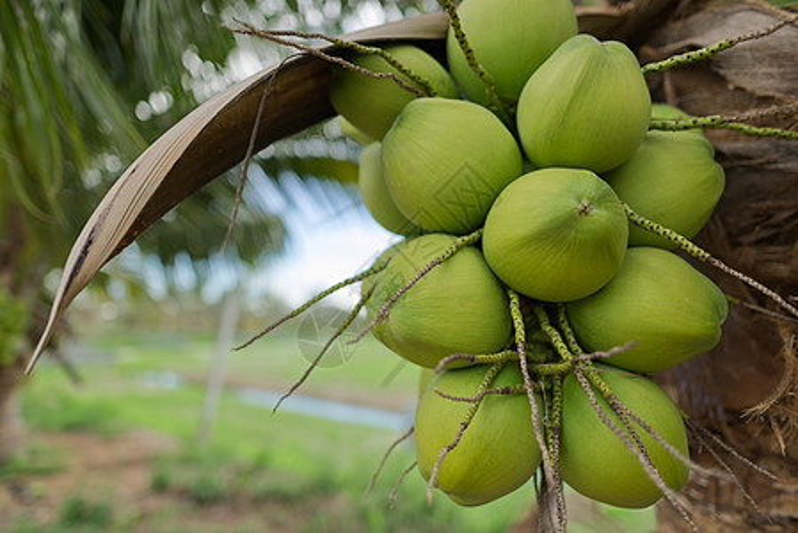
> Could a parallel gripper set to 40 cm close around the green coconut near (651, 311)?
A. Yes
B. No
A.
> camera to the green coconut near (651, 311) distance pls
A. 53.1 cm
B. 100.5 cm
B.
